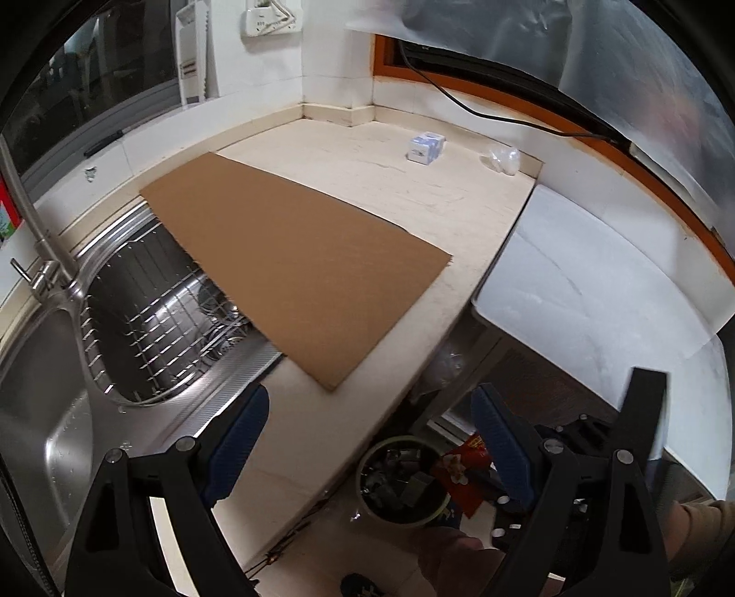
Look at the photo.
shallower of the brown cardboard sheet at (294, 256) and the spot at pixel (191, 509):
The spot at pixel (191, 509).
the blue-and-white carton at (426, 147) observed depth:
15 inches.
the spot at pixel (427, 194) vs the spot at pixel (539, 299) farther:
The spot at pixel (427, 194).
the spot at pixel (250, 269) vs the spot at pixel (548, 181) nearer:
The spot at pixel (250, 269).
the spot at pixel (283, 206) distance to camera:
12 inches.
